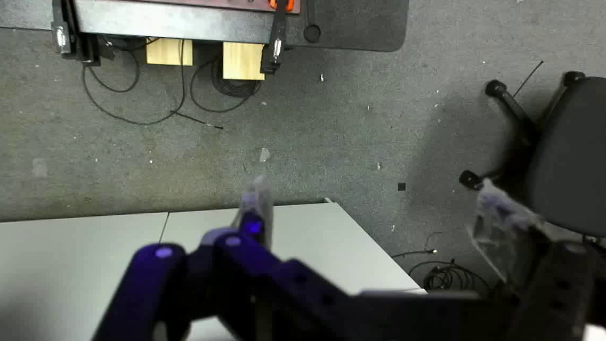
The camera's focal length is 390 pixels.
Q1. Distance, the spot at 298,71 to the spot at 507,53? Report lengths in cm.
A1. 100.6 cm.

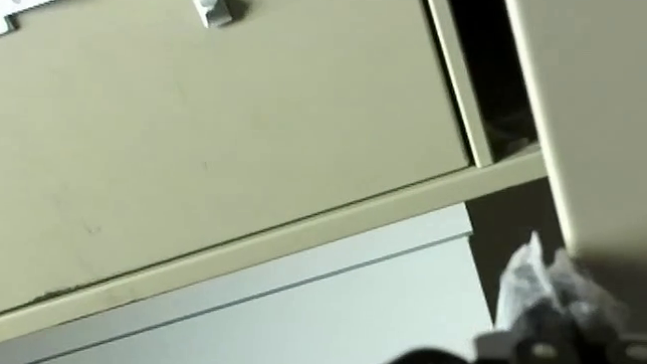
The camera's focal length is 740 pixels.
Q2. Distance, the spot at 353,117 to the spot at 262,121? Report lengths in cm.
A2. 4.5 cm.

